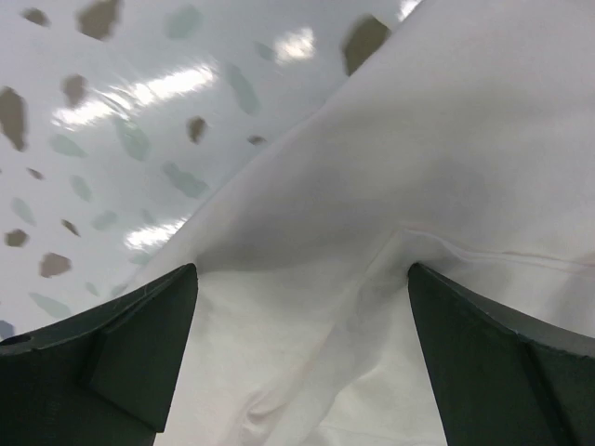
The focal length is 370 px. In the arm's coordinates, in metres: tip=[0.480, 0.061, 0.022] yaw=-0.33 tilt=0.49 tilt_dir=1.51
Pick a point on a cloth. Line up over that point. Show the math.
Cloth: pixel (449, 160)
Spot straight below the gripper: (302, 271)
Gap right in the picture ≈ 0.051 m
Gap up in the picture ≈ 0.047 m
Picture right, in the arm's axes = (cos(yaw), sin(yaw)) = (cos(-0.33), sin(-0.33)) = (0.946, -0.324)
Picture up, in the arm's axes = (-sin(yaw), cos(yaw)) = (0.324, 0.946)
Move = gap right × picture right + gap up × picture up = 0.051 × (0.946, -0.324) + 0.047 × (0.324, 0.946) = (0.063, 0.028) m
New position = tip + move = (0.480, 0.061) + (0.063, 0.028) = (0.543, 0.089) m
Distance to move = √(0.063² + 0.028²) = 0.069 m
Already lined up (within 0.02 m)? 0.069 ≥ 0.02, so no
